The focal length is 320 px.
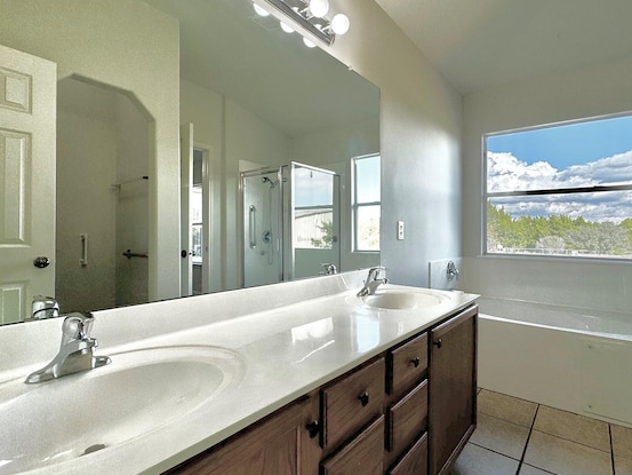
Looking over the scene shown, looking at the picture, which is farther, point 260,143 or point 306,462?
point 260,143

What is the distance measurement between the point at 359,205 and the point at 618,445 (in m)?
1.90

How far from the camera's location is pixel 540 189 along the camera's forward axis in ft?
9.22

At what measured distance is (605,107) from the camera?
244 centimetres

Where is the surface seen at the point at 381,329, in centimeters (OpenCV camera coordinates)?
(22, 31, 109)

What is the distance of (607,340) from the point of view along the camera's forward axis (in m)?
1.87

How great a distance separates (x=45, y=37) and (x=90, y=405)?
0.87 metres

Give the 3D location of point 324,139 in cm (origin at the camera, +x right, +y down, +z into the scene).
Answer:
(5, -51, 166)

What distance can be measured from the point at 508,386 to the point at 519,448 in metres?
0.60

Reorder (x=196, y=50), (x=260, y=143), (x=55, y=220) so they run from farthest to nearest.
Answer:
(x=260, y=143) → (x=196, y=50) → (x=55, y=220)

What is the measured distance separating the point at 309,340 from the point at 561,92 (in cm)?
310

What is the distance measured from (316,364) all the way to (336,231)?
1.04m

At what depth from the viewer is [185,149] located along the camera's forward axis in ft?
3.64

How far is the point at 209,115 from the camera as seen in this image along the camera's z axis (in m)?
1.18

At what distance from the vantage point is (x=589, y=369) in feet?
6.34

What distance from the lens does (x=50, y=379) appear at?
73cm

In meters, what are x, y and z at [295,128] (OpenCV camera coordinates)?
(-0.09, -0.52, 1.53)

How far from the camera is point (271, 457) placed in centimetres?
65

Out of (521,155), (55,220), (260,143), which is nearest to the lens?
(55,220)

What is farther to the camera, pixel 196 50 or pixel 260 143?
pixel 260 143

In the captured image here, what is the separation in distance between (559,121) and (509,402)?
91.1 inches

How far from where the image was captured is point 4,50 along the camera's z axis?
76 centimetres

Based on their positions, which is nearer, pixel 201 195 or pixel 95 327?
pixel 95 327
